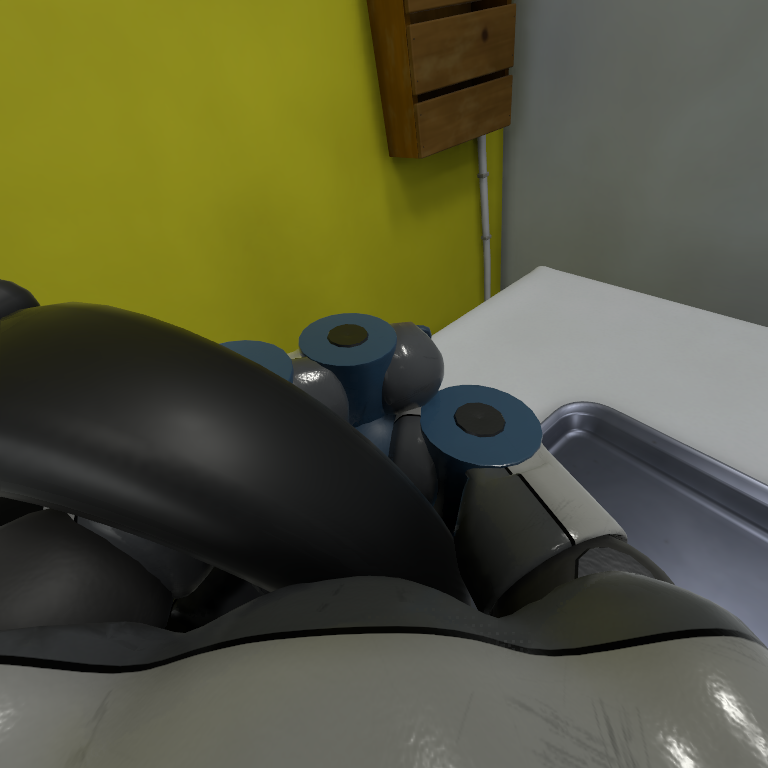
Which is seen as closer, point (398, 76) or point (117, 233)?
point (117, 233)

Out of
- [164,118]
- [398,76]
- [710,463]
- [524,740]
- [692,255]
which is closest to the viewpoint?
[524,740]

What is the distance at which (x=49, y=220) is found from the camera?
0.50m

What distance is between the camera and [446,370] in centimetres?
42.9

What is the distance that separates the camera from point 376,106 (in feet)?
2.24

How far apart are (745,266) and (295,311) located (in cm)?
86.4

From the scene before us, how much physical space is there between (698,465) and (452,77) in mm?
712

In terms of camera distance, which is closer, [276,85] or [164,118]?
[164,118]

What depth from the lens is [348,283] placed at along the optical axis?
827 mm

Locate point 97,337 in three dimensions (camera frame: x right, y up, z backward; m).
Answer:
(-0.034, 0.006, -0.043)

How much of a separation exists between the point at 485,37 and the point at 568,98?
22.7 centimetres

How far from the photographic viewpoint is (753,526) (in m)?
0.25

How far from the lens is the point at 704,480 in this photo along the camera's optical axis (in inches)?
10.55

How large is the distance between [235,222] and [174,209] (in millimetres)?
94

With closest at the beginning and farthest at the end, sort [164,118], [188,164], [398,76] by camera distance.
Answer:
[164,118]
[188,164]
[398,76]

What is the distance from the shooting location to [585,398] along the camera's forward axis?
1.176 ft

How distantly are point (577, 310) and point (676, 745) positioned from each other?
50.2 centimetres

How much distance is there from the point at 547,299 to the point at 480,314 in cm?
9.3

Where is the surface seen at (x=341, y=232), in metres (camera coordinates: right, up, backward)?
(-0.090, 0.320, -0.759)

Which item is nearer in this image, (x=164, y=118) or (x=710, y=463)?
(x=710, y=463)

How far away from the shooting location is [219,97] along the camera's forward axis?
0.54 metres

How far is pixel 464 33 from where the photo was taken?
610 millimetres

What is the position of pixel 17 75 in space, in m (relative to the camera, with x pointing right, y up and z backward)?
(-0.434, 0.365, -0.426)
